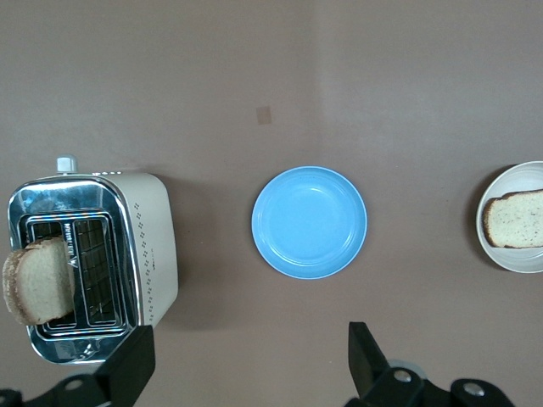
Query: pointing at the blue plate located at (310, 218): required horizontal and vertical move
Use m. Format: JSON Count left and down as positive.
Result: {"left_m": -0.073, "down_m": -0.005}
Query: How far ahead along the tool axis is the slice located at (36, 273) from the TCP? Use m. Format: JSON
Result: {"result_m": 0.222}
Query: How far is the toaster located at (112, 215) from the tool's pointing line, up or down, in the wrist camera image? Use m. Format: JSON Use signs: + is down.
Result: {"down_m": -0.030}
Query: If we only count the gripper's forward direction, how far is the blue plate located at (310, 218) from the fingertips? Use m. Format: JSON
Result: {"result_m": 0.422}
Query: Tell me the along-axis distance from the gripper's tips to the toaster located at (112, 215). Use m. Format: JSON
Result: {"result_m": 0.244}
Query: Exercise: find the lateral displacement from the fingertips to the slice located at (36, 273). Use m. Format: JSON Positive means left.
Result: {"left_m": 0.274}
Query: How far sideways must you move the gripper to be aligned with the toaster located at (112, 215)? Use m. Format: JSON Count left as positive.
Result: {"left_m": 0.190}
